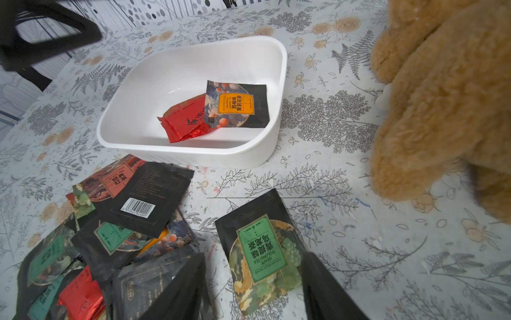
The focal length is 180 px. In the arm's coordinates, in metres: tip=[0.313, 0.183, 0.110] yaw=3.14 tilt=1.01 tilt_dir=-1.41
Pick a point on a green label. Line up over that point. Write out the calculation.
Green label: at (263, 252)
Going straight down, the gripper lands at: (278, 267)
Gap right in the image ~ -0.014 m
Gap up in the image ~ 0.012 m
Image right, in the arm's axes = (cos(yaw), sin(yaw)) = (cos(3.14), sin(3.14)) = (-1.000, 0.002)
Image up, in the arm's axes = (-sin(yaw), cos(yaw)) = (-0.002, -1.000)
Move = gap right * image right + gap up * image up = -0.014 * (-1.000, 0.002) + 0.012 * (-0.002, -1.000) = (0.014, -0.012) m
New position = tip + move = (0.313, 0.183) + (0.014, -0.012) = (0.327, 0.171) m
Length of the move = sqrt(0.014**2 + (-0.012)**2) = 0.018 m
Lined up to begin with (within 0.02 m)? 0.018 < 0.02, so yes
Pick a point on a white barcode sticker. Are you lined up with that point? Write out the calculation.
White barcode sticker: at (135, 207)
Going straight down, the gripper lands at: (278, 267)
Gap right in the image ~ -0.161 m
Gap up in the image ~ 0.057 m
Image right, in the arm's axes = (cos(yaw), sin(yaw)) = (cos(3.14), sin(3.14)) = (-1.000, 0.002)
Image up, in the arm's axes = (-sin(yaw), cos(yaw)) = (-0.002, -1.000)
Move = gap right * image right + gap up * image up = -0.161 * (-1.000, 0.002) + 0.057 * (-0.002, -1.000) = (0.161, -0.057) m
New position = tip + move = (0.313, 0.183) + (0.161, -0.057) = (0.474, 0.126) m
Length of the move = sqrt(0.161**2 + (-0.057)**2) = 0.171 m
Lined up (within 0.02 m)? 0.171 >= 0.02, so no
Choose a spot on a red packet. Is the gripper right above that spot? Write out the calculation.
Red packet: at (183, 123)
Going straight down, the gripper lands at: (278, 267)
Gap right in the image ~ -0.120 m
Gap up in the image ~ 0.166 m
Image right, in the arm's axes = (cos(yaw), sin(yaw)) = (cos(3.14), sin(3.14)) = (-1.000, 0.002)
Image up, in the arm's axes = (-sin(yaw), cos(yaw)) = (-0.002, -1.000)
Move = gap right * image right + gap up * image up = -0.120 * (-1.000, 0.002) + 0.166 * (-0.002, -1.000) = (0.120, -0.166) m
New position = tip + move = (0.313, 0.183) + (0.120, -0.166) = (0.433, 0.017) m
Length of the move = sqrt(0.120**2 + (-0.166)**2) = 0.205 m
Lined up (within 0.02 m)? 0.205 >= 0.02, so no
